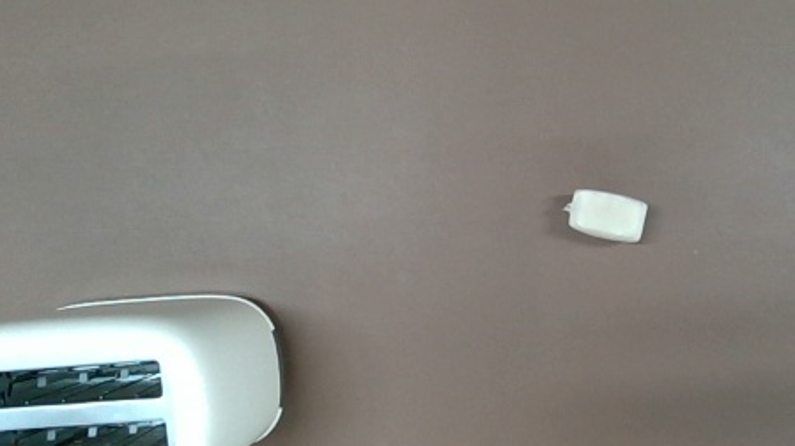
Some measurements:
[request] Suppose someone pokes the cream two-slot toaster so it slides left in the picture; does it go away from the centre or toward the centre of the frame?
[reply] away from the centre
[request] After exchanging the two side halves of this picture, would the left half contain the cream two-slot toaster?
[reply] no
